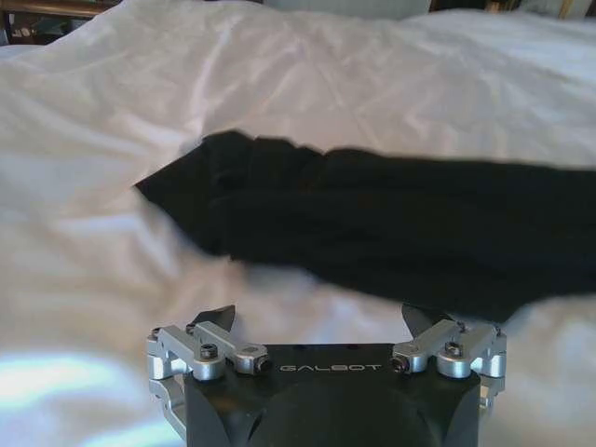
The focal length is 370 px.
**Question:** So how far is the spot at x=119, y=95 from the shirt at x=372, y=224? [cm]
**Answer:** 39.6 cm

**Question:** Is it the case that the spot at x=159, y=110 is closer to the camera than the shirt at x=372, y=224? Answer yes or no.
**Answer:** no

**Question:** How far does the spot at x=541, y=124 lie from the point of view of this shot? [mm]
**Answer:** 604 mm

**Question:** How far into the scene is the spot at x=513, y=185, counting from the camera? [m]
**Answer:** 0.314 m

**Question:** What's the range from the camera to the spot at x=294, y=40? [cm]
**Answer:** 84.6 cm

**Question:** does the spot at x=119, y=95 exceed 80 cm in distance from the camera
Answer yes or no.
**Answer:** no

